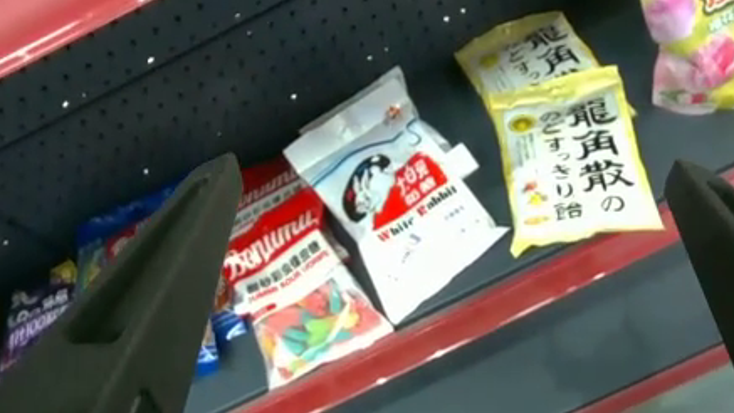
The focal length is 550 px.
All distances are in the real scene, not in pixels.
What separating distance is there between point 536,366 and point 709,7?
1.880 feet

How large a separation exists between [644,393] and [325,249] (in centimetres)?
57.2

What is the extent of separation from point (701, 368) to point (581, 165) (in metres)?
0.49

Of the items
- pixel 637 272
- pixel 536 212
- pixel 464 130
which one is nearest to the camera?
pixel 536 212

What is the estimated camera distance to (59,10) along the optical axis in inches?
7.64

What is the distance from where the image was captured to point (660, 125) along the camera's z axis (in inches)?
20.74

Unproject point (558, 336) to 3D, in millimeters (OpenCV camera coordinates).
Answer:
(299, 204, 845)

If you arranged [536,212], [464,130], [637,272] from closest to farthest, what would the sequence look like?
[536,212]
[464,130]
[637,272]

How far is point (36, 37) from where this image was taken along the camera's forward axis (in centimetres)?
19.7

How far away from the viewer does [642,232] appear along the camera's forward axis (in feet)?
1.54

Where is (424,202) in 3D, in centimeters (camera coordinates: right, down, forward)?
(5.6, -0.3, 53.0)

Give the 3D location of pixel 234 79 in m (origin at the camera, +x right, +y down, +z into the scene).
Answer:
(-0.140, -0.135, 0.610)

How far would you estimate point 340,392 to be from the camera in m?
0.53

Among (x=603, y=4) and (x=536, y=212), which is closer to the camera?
(x=536, y=212)

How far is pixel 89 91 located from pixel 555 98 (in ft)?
1.54

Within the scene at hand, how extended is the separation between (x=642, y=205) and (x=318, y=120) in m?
0.37

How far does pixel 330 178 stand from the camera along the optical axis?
22.43 inches

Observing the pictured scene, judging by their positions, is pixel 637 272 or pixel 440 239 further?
pixel 637 272

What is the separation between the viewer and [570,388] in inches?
31.66

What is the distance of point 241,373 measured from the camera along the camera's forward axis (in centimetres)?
54.6

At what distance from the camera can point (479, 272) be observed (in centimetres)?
50.7

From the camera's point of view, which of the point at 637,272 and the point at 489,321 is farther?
the point at 637,272

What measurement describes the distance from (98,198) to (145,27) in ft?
0.74
